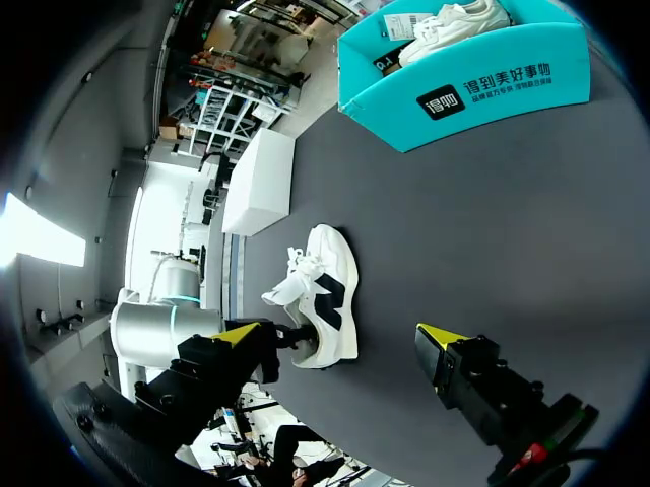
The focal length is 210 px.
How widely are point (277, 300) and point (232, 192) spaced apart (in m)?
0.654

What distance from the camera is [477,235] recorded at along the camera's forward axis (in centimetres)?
25.0

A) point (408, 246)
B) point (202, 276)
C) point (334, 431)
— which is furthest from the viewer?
point (202, 276)

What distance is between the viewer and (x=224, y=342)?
0.245ft

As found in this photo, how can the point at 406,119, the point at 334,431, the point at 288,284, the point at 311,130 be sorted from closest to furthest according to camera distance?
the point at 406,119, the point at 288,284, the point at 334,431, the point at 311,130

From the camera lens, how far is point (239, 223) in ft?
2.305

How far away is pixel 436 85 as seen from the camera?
188 millimetres

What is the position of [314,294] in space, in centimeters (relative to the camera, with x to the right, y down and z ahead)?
(-4.5, 8.0, 37.2)

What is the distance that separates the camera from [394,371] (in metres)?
0.320

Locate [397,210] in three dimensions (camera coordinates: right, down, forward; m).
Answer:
(0.101, -0.068, 0.358)

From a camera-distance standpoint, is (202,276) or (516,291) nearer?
(516,291)

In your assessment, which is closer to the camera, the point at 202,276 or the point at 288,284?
the point at 288,284

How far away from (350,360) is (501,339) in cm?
29.5

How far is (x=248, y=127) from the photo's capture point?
3579 mm

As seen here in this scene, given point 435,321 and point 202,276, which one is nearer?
point 435,321

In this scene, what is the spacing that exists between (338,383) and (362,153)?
0.519 metres

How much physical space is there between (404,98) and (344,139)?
0.289 metres

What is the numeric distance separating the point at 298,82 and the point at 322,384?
13.168 ft

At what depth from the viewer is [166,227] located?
3223 millimetres

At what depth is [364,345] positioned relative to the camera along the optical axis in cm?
37.9

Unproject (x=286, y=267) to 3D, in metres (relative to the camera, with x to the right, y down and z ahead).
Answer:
(-0.160, 0.053, 0.634)

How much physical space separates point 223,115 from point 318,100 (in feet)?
7.541

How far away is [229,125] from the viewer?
3.409 meters
